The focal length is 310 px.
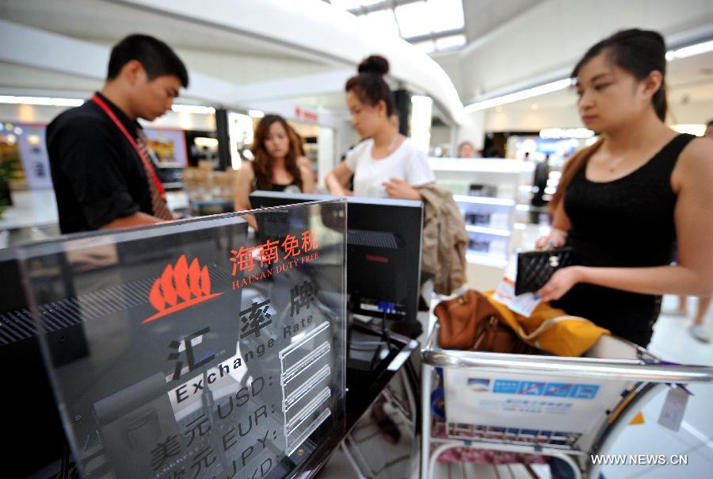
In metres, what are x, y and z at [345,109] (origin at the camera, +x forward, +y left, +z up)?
(10.38, 0.36, 4.38)

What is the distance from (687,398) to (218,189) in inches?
240

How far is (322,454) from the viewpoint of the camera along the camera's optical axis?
566 millimetres

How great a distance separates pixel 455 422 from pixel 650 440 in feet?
5.16

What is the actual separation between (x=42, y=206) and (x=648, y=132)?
10754 mm

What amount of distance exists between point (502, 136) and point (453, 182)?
9259mm

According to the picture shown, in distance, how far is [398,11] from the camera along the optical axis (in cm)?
468

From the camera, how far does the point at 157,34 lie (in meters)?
5.61

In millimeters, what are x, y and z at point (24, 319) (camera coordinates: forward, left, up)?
(267, 287, -70)

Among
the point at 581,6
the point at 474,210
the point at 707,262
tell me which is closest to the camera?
the point at 707,262

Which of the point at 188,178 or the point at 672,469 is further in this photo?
the point at 188,178

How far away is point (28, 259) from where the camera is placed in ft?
0.81

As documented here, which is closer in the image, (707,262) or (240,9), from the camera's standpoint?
(707,262)

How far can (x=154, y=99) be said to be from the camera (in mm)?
1222

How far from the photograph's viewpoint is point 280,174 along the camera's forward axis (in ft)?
7.04

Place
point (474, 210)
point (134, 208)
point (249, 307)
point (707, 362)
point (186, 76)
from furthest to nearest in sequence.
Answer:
point (474, 210) > point (707, 362) > point (186, 76) > point (134, 208) > point (249, 307)

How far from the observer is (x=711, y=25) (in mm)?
3246

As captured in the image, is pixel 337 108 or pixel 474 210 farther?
pixel 337 108

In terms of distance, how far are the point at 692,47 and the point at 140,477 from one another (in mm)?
5789

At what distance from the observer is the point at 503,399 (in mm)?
778

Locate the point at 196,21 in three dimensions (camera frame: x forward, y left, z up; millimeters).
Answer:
(2455, 1270, 1730)

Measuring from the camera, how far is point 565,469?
0.94 m

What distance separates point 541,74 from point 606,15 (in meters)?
2.04
